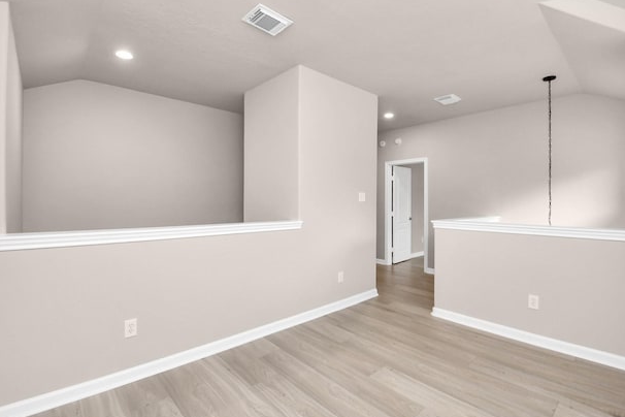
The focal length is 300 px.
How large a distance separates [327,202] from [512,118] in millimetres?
3161

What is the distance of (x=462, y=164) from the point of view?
194 inches

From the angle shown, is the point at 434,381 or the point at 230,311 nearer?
the point at 434,381

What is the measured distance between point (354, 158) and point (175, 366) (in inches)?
111

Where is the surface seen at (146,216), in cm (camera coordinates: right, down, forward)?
(-219, 10, 395)

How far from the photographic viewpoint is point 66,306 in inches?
75.7

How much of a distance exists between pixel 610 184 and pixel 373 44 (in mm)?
3385

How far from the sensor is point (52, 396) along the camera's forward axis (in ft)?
6.14

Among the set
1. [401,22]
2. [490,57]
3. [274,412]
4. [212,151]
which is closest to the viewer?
[274,412]

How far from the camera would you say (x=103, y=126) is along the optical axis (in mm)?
3602

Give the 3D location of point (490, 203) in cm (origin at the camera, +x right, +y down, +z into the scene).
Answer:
(274, -7, 461)

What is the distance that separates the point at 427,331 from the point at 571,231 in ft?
5.00

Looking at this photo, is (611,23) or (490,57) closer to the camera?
(611,23)

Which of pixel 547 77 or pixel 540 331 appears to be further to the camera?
pixel 547 77

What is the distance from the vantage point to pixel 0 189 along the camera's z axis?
6.01 feet

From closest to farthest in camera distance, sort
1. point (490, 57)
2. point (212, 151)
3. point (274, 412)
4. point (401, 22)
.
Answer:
point (274, 412), point (401, 22), point (490, 57), point (212, 151)

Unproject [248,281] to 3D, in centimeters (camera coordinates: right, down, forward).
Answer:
(-60, 68, 280)

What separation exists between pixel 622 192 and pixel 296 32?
13.6ft

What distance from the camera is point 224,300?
264cm

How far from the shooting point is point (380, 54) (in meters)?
2.85

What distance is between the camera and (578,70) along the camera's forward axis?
3.10 meters

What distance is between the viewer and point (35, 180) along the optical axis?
3.21m

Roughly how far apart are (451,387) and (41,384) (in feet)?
8.66
